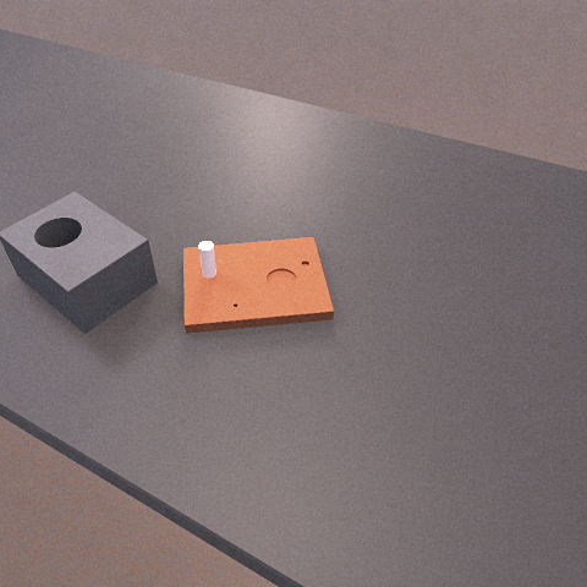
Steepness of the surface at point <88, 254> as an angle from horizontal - 0°
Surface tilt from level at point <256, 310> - 0°
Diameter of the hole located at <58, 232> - 4.6cm
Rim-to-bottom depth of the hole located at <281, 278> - 0.3cm
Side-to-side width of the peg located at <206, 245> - 1.5cm
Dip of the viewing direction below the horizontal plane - 46°
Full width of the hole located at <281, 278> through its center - 3.1cm
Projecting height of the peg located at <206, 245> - 3.8cm
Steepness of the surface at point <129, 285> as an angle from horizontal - 90°
